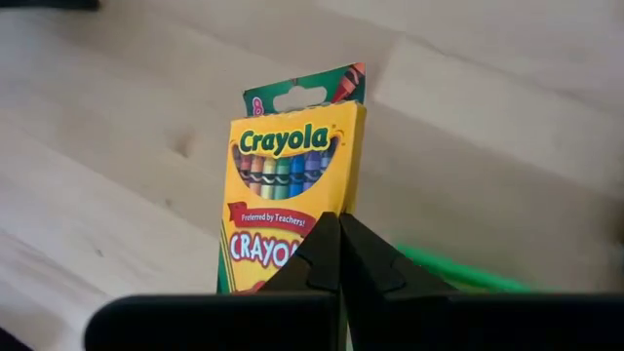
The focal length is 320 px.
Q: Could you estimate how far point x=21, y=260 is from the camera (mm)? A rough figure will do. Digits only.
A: 296
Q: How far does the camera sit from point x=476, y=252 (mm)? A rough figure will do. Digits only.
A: 213
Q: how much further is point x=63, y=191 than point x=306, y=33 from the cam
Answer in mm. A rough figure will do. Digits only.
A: 51
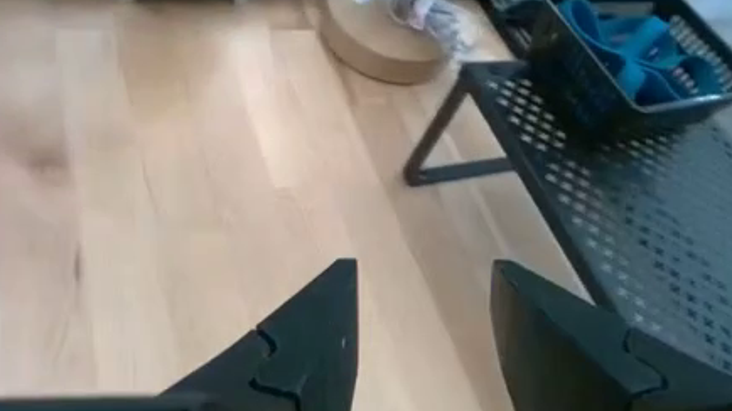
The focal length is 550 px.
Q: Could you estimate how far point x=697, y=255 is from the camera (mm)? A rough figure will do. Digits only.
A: 341
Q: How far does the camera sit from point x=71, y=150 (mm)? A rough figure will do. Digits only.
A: 406
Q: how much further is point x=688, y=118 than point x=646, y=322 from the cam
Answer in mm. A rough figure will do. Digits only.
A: 87
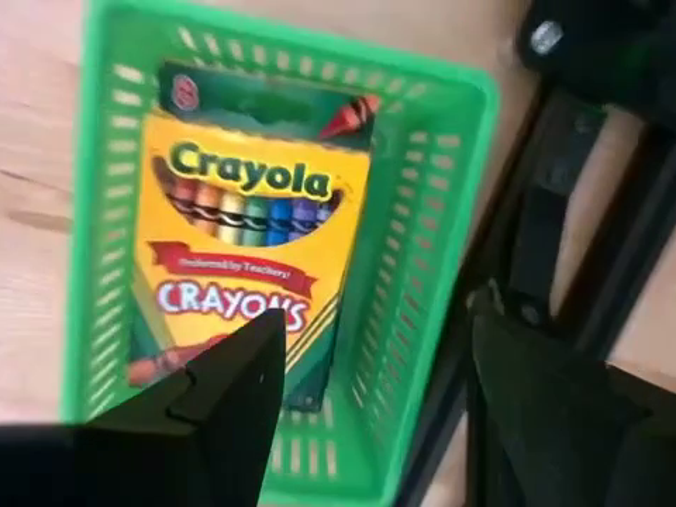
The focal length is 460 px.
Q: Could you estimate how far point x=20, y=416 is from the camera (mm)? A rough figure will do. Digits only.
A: 206
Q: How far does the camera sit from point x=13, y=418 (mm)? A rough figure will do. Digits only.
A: 206
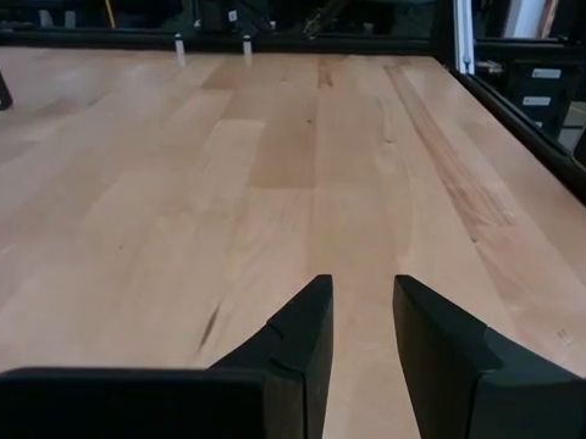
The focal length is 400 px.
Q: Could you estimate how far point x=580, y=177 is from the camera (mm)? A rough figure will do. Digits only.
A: 267
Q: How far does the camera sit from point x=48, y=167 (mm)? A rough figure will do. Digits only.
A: 319
